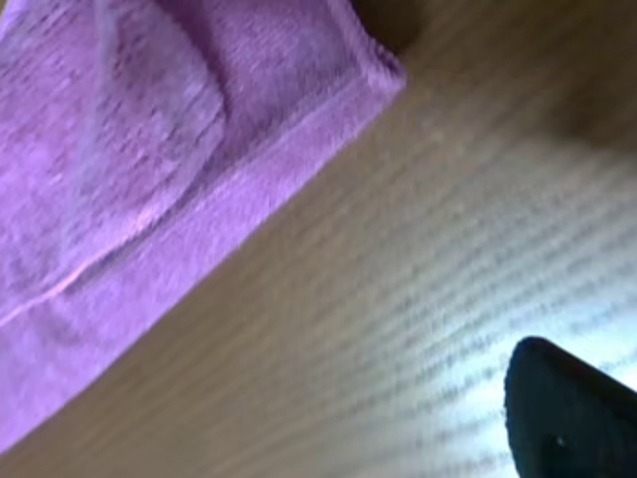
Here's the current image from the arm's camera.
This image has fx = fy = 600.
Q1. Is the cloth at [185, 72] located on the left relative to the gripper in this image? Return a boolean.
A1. True

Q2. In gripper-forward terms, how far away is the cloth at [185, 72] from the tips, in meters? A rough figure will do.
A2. 0.08 meters.

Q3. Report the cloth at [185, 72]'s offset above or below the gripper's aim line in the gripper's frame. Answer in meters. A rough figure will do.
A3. 0.03 meters up.

